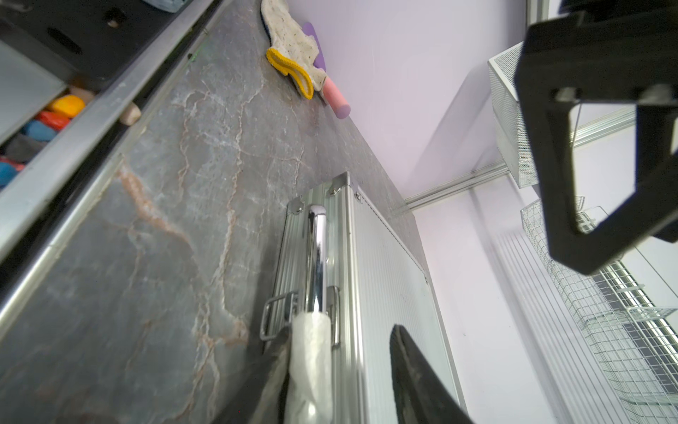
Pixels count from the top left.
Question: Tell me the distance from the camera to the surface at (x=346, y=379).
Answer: 9.4 cm

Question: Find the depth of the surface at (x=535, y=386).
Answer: 50.0 cm

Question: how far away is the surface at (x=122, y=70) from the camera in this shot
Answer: 12.2 cm

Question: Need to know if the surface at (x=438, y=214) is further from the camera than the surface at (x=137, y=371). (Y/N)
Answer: Y

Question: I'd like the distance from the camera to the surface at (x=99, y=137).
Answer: 10.7 cm

